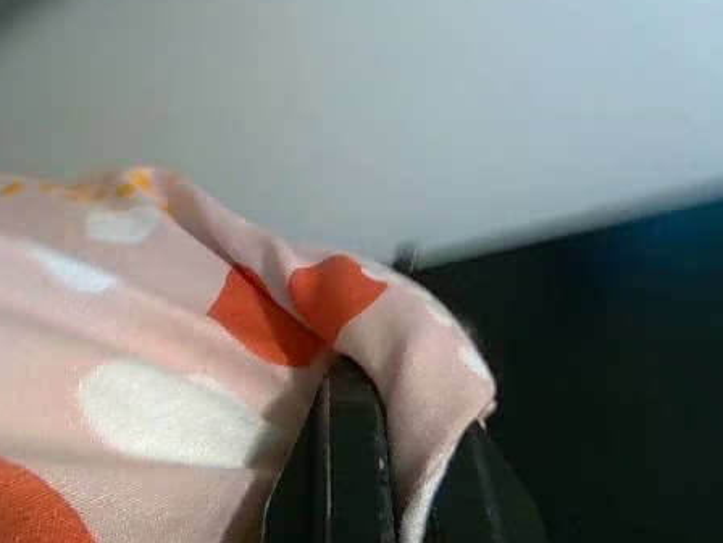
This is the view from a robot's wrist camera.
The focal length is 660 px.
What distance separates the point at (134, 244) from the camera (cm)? 12.4
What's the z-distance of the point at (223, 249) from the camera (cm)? 12.5
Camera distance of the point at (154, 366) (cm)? 10.0
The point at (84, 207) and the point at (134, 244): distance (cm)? 1.6
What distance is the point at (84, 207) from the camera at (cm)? 13.0
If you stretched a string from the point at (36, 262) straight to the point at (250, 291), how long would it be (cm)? 3.7
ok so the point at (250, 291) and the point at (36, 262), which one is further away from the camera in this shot point at (250, 291)
